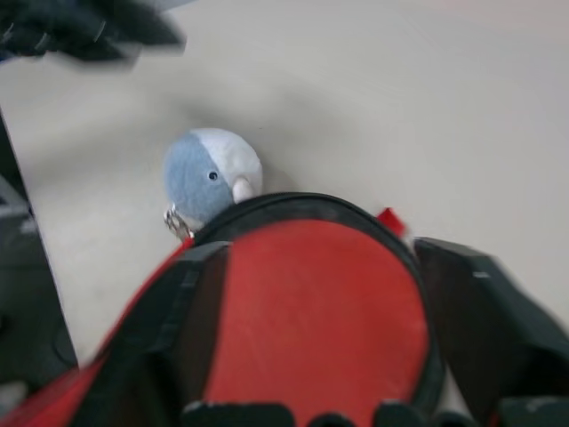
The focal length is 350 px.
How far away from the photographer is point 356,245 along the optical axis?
22.8 centimetres

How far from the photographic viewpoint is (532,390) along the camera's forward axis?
2.46 inches

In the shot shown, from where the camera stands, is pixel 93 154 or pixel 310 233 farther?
pixel 93 154

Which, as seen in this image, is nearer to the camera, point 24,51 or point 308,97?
point 24,51

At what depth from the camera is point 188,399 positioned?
64 millimetres

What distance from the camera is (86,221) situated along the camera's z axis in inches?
11.57

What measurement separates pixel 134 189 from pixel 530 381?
1.014ft

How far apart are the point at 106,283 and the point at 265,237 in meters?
0.124

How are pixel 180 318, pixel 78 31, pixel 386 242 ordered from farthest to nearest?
pixel 386 242
pixel 78 31
pixel 180 318

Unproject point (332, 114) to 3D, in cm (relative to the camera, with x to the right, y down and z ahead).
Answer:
(5.2, -9.8, 34.5)

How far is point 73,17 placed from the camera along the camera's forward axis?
17.8 centimetres

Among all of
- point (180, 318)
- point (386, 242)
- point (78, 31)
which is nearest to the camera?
point (180, 318)

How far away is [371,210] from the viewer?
266mm

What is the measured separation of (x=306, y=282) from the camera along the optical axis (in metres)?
0.217

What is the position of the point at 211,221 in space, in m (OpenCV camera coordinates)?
(-0.047, 0.005, 0.241)

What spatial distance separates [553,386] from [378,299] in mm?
148

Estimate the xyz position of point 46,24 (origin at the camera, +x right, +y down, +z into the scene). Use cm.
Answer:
(-12.6, -10.2, 18.7)

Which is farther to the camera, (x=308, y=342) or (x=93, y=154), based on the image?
(x=93, y=154)

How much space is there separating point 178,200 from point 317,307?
11.9cm

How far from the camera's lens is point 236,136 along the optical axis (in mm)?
253

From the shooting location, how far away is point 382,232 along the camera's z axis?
0.236m

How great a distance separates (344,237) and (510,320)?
16.8 cm

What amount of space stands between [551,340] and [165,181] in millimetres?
231
